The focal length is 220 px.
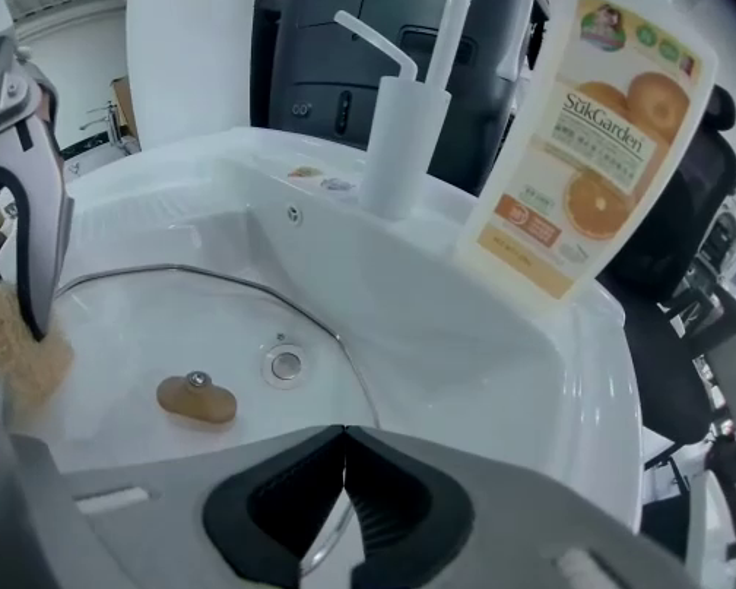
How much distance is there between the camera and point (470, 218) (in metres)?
0.154

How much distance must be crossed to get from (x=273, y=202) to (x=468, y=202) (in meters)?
0.226

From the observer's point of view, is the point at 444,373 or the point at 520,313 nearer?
the point at 520,313

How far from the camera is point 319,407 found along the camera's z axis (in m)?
0.217

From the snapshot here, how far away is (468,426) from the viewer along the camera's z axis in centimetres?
15.9

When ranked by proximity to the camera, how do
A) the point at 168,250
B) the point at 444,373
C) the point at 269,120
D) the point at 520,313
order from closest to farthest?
the point at 520,313 → the point at 444,373 → the point at 168,250 → the point at 269,120

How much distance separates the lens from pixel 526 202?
120mm

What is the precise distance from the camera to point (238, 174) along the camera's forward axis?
283 millimetres

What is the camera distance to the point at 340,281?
0.239 meters

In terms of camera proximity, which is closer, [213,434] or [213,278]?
[213,434]

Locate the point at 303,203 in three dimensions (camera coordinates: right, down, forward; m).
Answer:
(-0.070, -0.102, 0.232)

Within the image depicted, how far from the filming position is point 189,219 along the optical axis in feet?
0.802

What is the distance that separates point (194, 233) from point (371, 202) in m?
0.242

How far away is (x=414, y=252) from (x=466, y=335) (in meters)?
0.081

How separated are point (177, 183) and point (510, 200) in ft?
1.551

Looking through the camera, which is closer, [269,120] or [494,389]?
[494,389]

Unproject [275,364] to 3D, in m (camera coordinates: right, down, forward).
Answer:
(-0.112, 0.084, 0.243)

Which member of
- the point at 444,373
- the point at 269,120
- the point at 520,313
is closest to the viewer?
the point at 520,313

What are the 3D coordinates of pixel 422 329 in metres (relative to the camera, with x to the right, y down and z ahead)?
(0.050, 0.032, 0.199)

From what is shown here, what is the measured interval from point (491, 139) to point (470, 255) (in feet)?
1.219

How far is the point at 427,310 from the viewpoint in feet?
0.624

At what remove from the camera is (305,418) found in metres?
0.204

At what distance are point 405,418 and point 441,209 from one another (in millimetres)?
222
